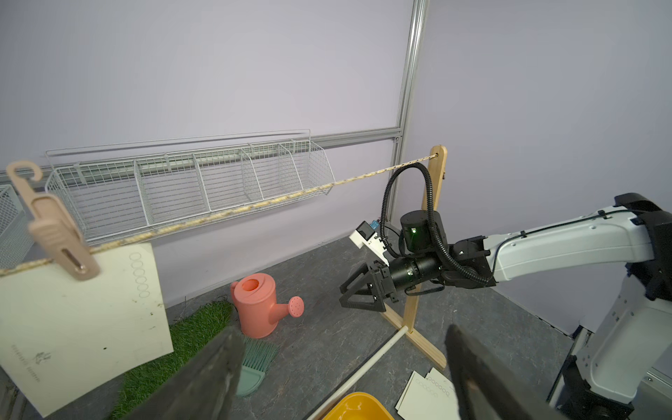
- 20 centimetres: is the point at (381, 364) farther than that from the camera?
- yes
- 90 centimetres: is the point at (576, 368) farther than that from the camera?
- no
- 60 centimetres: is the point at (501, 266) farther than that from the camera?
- no
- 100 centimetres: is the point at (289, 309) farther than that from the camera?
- no
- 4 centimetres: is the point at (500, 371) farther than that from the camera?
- yes
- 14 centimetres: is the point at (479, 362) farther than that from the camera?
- no
